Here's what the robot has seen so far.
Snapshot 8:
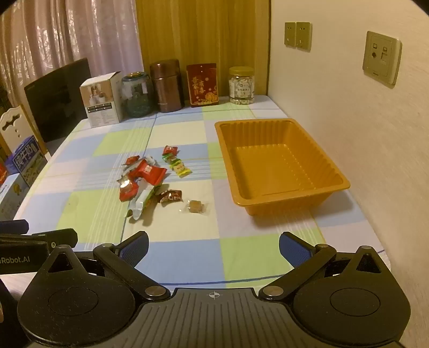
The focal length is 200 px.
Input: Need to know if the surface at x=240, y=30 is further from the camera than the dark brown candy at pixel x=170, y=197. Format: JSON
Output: {"result": true}
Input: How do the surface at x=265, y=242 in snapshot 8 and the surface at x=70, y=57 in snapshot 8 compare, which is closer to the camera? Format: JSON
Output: {"result": "surface at x=265, y=242 in snapshot 8"}
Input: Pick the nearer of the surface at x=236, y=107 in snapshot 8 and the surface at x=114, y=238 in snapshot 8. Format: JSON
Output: {"result": "surface at x=114, y=238 in snapshot 8"}
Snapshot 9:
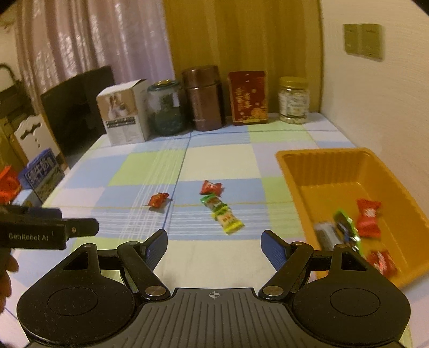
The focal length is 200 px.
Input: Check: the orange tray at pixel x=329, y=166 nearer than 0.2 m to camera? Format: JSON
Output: {"result": false}
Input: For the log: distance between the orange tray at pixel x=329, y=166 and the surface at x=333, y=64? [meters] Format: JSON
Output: {"result_m": 0.40}
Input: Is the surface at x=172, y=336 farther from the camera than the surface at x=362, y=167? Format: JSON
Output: {"result": false}
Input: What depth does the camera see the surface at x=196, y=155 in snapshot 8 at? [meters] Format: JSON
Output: {"result_m": 0.49}
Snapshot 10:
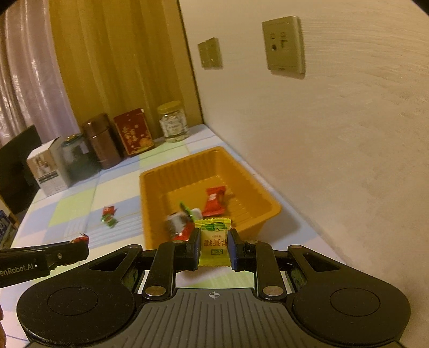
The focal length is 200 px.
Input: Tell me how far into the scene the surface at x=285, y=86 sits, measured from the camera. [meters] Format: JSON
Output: {"result_m": 0.27}
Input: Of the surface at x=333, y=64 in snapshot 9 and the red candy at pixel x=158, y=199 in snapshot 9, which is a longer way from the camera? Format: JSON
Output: {"result": "surface at x=333, y=64 in snapshot 9"}
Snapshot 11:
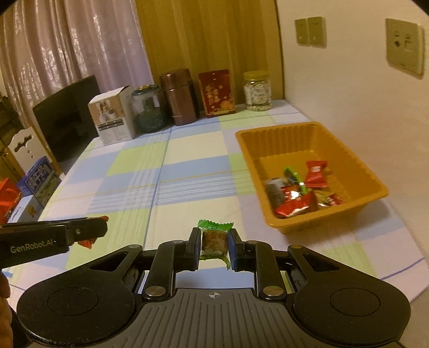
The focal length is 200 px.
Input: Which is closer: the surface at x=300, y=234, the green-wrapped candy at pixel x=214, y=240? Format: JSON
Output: {"result": "green-wrapped candy at pixel x=214, y=240"}
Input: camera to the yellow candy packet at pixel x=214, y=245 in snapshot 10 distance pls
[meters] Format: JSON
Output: {"result_m": 0.13}
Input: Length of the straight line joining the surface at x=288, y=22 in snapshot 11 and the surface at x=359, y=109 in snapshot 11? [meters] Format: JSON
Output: {"result_m": 0.42}
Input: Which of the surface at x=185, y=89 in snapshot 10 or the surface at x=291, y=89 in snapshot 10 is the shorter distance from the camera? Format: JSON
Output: {"result": "surface at x=291, y=89 in snapshot 10"}
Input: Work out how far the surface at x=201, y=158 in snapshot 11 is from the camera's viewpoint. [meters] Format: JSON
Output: {"result_m": 0.49}
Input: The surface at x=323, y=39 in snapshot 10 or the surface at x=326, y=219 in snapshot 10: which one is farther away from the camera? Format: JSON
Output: {"result": "surface at x=326, y=219 in snapshot 10"}
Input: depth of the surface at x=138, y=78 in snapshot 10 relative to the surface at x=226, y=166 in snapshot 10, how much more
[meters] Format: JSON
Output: {"result_m": 0.19}
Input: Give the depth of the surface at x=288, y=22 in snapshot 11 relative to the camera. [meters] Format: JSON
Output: {"result_m": 0.47}
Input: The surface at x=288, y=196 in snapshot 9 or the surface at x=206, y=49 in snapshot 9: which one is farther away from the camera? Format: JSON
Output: {"result": "surface at x=206, y=49 in snapshot 9"}
